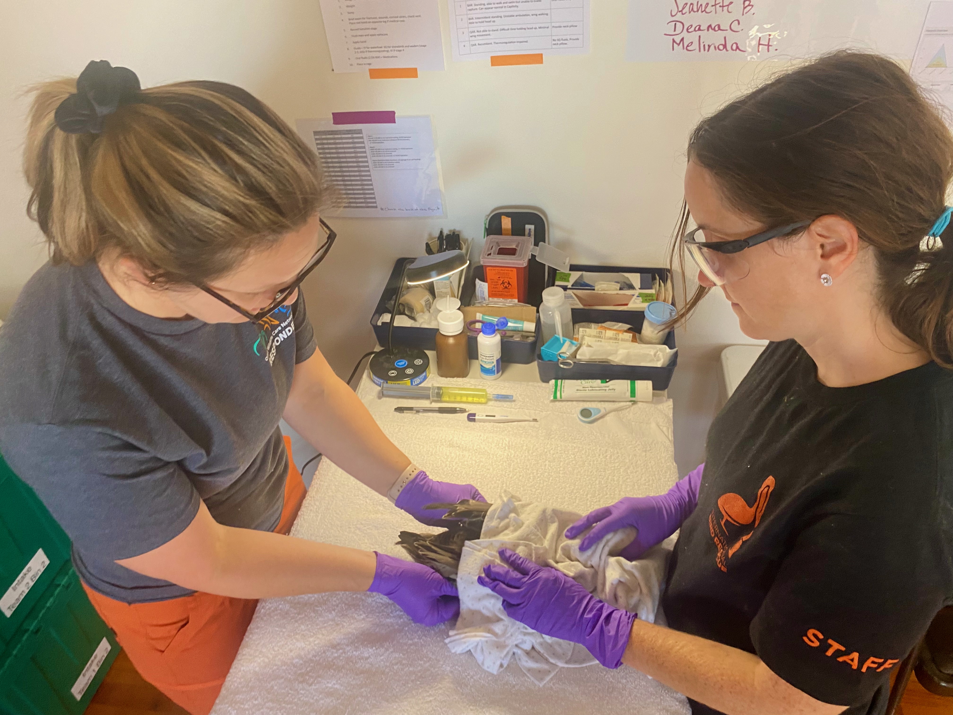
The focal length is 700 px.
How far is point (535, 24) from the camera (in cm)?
104.1
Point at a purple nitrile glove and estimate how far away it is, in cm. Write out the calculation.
Location: (558, 607)
Endpoints: (486, 565), (627, 643)
Size in the image = sqrt((627 - 486)^2 + (643 - 565)^2) = 161 px
Actual size: about 18.7 cm
Depth = focal length * actual size / size in the image = 700 * 18.7 / 161 = 81.3 cm
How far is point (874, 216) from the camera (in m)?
0.626
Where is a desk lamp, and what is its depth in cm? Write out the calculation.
Location: (413, 356)
Endpoints: (390, 382), (444, 251)
Size in the image = sqrt((444 - 390)^2 + (382 - 251)^2) = 142 px
Actual size: about 24.2 cm
Depth = focal length * actual size / size in the image = 700 * 24.2 / 142 = 119.3 cm
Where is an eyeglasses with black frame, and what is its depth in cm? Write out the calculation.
Location: (287, 288)
Endpoints: (236, 312), (336, 236)
Size in the image = sqrt((336 - 236)^2 + (312 - 236)^2) = 126 px
Actual size: about 13.8 cm
Depth = focal length * actual size / size in the image = 700 * 13.8 / 126 = 76.7 cm
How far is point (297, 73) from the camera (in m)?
1.143
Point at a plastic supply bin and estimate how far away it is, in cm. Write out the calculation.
Location: (430, 333)
Endpoints: (376, 306), (534, 354)
Size in the image = sqrt((534 - 376)^2 + (354 - 306)^2) = 165 px
Actual size: about 29.1 cm
Depth = focal length * actual size / size in the image = 700 * 29.1 / 165 = 123.5 cm
